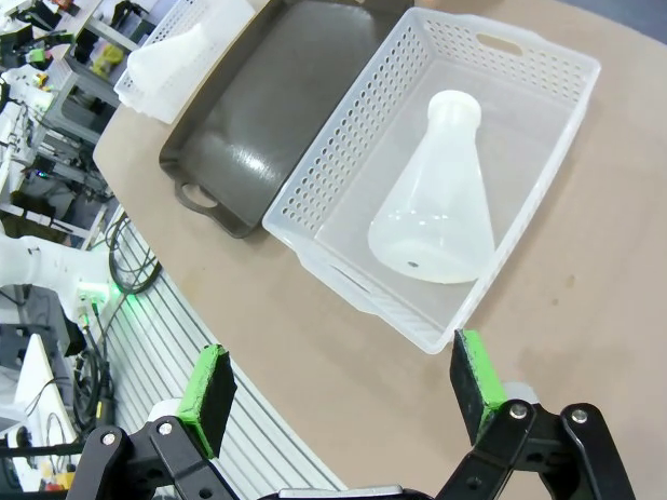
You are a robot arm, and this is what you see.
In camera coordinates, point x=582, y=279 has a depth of 296 mm.
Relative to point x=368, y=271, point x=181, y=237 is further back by 164 mm.
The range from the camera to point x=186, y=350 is 695 mm.
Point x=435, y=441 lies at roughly 324 mm from the camera.
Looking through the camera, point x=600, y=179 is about 305 mm away.
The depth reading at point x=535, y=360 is 300 mm.
